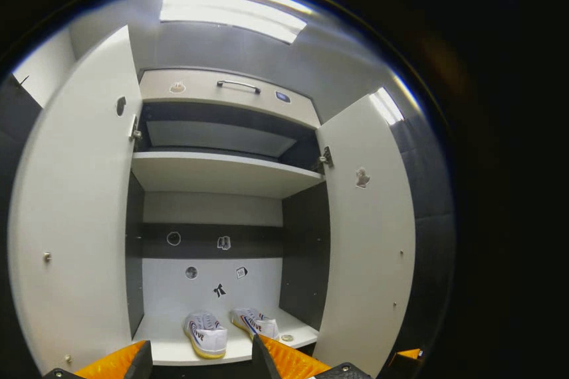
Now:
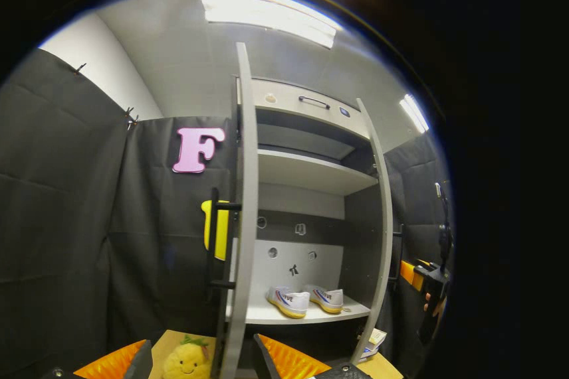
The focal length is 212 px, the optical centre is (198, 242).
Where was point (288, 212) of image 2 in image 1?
[210, 224]
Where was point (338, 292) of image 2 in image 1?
[269, 321]
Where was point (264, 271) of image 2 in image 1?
[180, 294]
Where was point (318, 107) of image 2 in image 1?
[243, 92]
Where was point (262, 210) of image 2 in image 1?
[177, 222]
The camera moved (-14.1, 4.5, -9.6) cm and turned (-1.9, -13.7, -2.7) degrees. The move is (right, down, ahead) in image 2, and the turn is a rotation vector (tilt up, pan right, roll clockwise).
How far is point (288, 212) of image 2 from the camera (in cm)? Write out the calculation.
Same point in image 1: (210, 224)
Lens distortion: too large to triangulate
Estimated depth ~ 72.5 cm
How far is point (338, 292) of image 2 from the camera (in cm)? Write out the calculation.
Same point in image 1: (269, 321)
Lens distortion: too large to triangulate
Estimated depth ~ 51.7 cm
